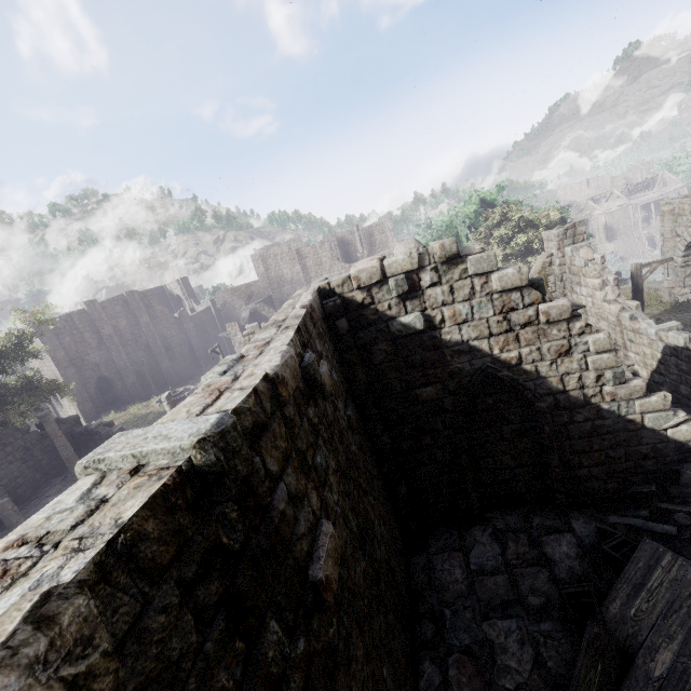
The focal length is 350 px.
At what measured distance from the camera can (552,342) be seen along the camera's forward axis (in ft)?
23.4

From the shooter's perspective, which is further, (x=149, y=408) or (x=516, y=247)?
(x=149, y=408)

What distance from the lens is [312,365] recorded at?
4.05 meters

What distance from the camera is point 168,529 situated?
1484 millimetres

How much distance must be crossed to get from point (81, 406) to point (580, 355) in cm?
4394

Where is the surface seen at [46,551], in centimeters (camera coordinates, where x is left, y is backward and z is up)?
(108, -125, -74)

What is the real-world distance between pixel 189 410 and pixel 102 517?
1.08 metres

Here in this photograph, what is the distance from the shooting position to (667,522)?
288 inches

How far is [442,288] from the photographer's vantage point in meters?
6.97

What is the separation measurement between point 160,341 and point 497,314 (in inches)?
1753

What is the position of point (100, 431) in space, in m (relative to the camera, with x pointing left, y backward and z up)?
(14.68, -20.73, -5.15)

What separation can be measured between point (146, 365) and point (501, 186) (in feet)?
157

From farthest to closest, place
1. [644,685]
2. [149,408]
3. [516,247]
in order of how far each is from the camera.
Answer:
1. [149,408]
2. [516,247]
3. [644,685]

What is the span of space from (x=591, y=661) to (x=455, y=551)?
312 cm

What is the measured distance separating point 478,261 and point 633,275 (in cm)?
1260

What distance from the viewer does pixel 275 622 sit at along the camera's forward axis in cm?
215

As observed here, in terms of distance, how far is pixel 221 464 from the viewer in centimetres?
179

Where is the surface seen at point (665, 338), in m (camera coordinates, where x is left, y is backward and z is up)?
(-9.89, -10.67, 0.22)

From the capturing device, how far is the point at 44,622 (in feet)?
3.05

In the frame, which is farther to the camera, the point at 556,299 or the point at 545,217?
the point at 545,217

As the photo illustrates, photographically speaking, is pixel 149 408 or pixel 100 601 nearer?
pixel 100 601

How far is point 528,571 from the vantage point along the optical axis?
7.38 m

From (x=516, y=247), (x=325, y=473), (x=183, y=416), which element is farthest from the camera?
(x=516, y=247)
